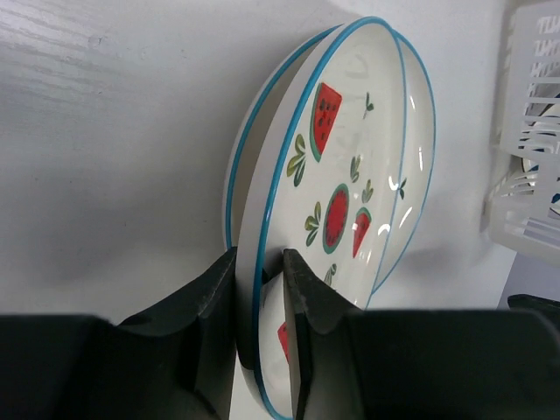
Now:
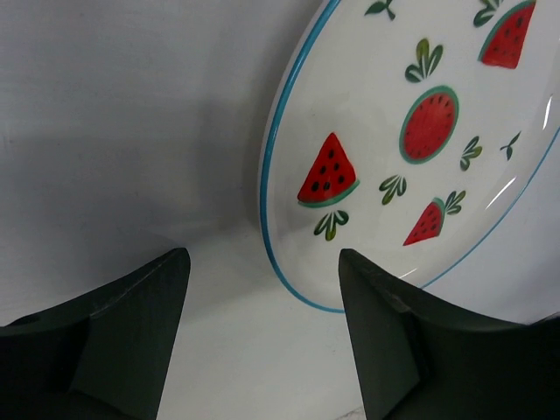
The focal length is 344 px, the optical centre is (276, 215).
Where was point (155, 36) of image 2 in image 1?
[154, 107]
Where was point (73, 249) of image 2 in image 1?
[78, 269]
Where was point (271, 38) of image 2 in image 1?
[230, 110]
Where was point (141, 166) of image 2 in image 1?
[137, 199]
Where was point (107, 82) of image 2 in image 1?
[120, 136]
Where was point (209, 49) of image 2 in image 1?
[189, 116]
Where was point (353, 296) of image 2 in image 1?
on the gripper
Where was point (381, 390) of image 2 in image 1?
on the gripper
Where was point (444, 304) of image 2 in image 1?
on the gripper
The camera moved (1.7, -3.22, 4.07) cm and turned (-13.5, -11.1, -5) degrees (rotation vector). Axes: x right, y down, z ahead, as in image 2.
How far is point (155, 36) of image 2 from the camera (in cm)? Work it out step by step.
Same point in image 1: (154, 107)
Lens distortion: small
Without the rotation = (154, 107) rotated by (13.5, 11.1, 5) degrees = (230, 8)
Disparity in x = 230 - 155 = 75 px
Pixels from centre = 230 - 276 = -46 px
Depth = (focal length · move right - pixels from centre · move ahead) / disparity = (344 · 1.7 - (-46) · 4.07) / 75 = (584.8 - (-187.22)) / 75 = 772.02 / 75 = 10.3 cm
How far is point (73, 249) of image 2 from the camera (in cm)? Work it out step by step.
Same point in image 1: (78, 269)
Lens distortion: small
Without the rotation = (78, 269) rotated by (13.5, 11.1, 5) degrees = (159, 173)
Disparity in x = 159 - 73 = 86 px
Pixels from centre = 159 - 276 = -117 px
Depth = (focal length · move right - pixels from centre · move ahead) / disparity = (344 · 1.7 - (-117) · 4.07) / 86 = (584.8 - (-476.19)) / 86 = 1060.99 / 86 = 12.3 cm
